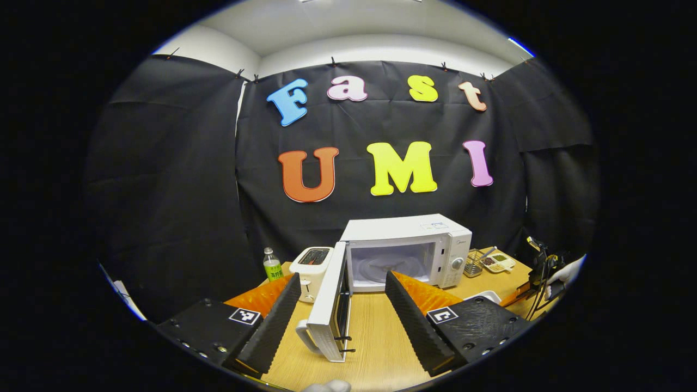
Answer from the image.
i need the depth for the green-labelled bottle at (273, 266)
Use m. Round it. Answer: 0.51 meters.
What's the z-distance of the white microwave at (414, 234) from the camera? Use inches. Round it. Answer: 19 inches.
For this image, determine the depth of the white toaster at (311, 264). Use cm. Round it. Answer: 50 centimeters.
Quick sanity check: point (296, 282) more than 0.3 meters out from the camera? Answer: No.
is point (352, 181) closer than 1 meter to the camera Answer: Yes.
